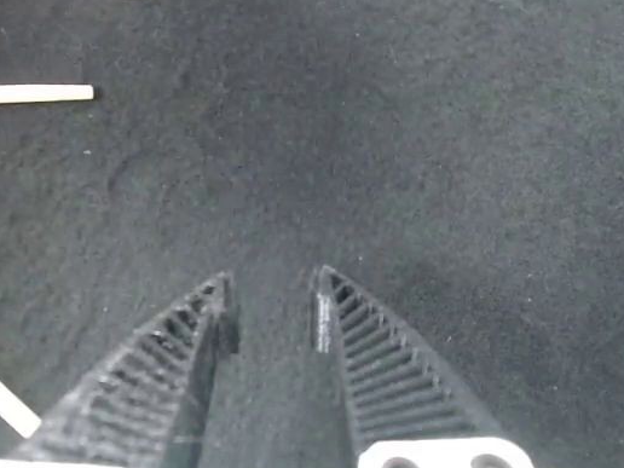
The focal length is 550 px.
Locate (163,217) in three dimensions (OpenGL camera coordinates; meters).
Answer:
(-0.048, 0.006, -0.177)

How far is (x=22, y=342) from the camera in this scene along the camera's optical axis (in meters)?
0.17

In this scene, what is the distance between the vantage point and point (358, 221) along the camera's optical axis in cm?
17.9

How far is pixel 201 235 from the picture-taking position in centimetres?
17.6

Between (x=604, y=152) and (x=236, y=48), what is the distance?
128 millimetres

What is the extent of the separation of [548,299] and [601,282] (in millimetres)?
18

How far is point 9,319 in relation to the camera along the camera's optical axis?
0.550 feet

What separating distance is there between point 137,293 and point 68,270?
0.02 metres

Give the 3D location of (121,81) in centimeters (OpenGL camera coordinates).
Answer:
(-6.6, 5.3, -18.5)

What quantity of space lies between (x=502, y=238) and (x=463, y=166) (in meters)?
0.03

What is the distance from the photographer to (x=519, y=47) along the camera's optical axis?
0.636 feet

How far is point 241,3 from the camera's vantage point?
193 mm

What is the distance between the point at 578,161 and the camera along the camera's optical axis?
0.19 m

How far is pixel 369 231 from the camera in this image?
7.04 inches

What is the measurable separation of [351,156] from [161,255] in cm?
7.0

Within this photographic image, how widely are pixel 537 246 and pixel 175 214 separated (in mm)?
116

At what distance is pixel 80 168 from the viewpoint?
179 mm

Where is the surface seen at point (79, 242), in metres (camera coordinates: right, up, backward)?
(-0.075, -0.003, -0.174)
